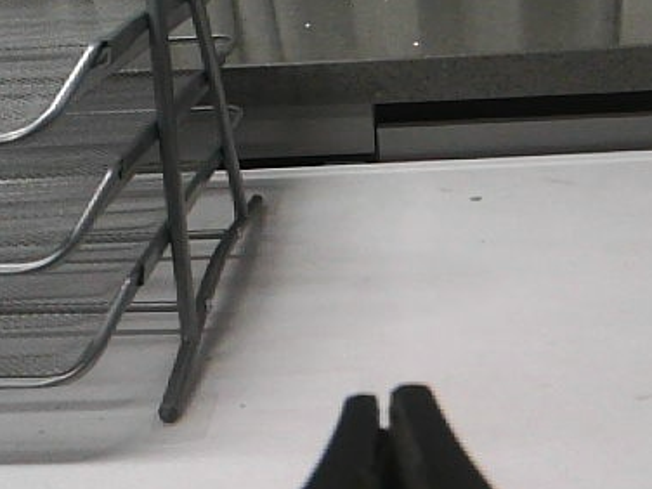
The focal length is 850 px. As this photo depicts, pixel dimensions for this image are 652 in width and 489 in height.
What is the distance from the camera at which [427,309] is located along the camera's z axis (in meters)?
0.525

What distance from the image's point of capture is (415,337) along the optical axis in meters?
0.498

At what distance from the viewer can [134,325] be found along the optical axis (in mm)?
539

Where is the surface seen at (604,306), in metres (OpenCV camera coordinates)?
(0.169, 0.037, 0.510)

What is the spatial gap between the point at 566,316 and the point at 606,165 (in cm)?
24.8

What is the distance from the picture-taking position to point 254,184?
0.731 m

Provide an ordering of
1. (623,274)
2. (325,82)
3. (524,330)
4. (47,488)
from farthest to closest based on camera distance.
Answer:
(325,82) → (623,274) → (524,330) → (47,488)

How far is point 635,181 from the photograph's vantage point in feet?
2.200

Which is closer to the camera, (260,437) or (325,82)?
(260,437)

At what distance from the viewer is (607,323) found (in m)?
0.492

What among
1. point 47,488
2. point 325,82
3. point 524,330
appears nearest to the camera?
point 47,488

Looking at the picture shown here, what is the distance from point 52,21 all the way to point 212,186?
0.169 metres

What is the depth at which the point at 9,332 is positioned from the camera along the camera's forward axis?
1.729 ft

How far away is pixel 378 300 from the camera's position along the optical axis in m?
0.540

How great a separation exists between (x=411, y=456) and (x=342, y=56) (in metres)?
0.669

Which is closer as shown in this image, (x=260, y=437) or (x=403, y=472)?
(x=403, y=472)

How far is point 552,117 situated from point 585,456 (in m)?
0.412

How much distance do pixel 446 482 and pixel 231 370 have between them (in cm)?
40.5

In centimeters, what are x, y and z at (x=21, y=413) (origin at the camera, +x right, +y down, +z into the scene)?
(-16.0, 8.9, 46.6)

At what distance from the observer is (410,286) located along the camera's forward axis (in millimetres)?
552

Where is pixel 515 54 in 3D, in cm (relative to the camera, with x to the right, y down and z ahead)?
(15.8, -15.8, 70.0)

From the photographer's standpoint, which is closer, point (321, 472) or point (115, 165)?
point (321, 472)

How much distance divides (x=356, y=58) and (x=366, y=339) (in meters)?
0.315
